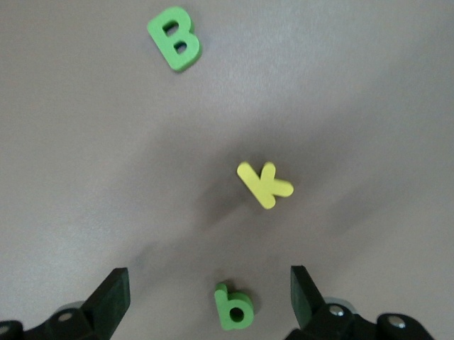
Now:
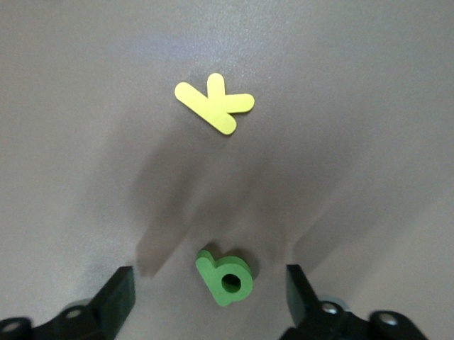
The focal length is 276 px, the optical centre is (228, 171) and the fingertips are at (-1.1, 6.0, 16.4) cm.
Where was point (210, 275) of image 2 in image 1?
[222, 305]
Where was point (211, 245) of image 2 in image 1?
[229, 281]
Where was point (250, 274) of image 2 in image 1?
[253, 311]
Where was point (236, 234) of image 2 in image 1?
[249, 276]
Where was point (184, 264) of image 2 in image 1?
[204, 289]
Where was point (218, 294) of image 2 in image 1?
[224, 320]
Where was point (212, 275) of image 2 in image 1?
[223, 305]
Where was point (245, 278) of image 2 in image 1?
[248, 313]
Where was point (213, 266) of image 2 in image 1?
[227, 298]
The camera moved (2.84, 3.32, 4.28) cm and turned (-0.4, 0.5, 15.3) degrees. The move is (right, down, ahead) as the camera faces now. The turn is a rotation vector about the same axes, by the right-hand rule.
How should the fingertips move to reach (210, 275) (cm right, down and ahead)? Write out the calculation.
Match in image 1: (222, 305)
Lens distortion: small
Without the rotation = (222, 305) rotated by (0.4, -0.5, -15.3) degrees = (255, 300)
Disparity in x = 255 - 210 = 45 px
Pixels from centre = 255 - 228 = 27 px
Depth = (focal length * move right - pixels from centre * move ahead) / disparity = (276 * 2.84 - 27 * 4.28) / 45 = (783.84 - 115.56) / 45 = 668.28 / 45 = 14.9 cm
Right of the camera = (x - centre x) * depth / focal length = (210 - 228) * 14.9 / 276 = -1.0 cm
Down from the camera = (y - centre y) * depth / focal length = (275 - 171) * 14.9 / 276 = 5.6 cm
From the fingertips = (right, down, depth) - fingertips = (-1.0, 5.6, 14.9) - (-1.1, 6.0, 16.4) = (0.1, -0.4, -1.5) cm
Is that point where the fingertips would close? yes
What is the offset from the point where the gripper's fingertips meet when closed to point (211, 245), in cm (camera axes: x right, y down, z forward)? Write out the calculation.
Match in image 1: (229, 281)
Lens distortion: small
Without the rotation = (229, 281) rotated by (0.4, -0.5, -15.3) degrees = (255, 275)
Disparity in x = 255 - 211 = 44 px
Pixels from centre = 255 - 228 = 27 px
Depth = (focal length * move right - pixels from centre * move ahead) / disparity = (276 * 2.84 - 27 * 4.28) / 44 = (783.84 - 115.56) / 44 = 668.28 / 44 = 15.2 cm
Right of the camera = (x - centre x) * depth / focal length = (211 - 228) * 15.2 / 276 = -0.9 cm
Down from the camera = (y - centre y) * depth / focal length = (245 - 171) * 15.2 / 276 = 4.1 cm
From the fingertips = (right, down, depth) - fingertips = (-0.9, 4.1, 15.2) - (-1.1, 6.0, 16.4) = (0.2, -1.9, -1.2) cm
Is that point where the fingertips would close? no
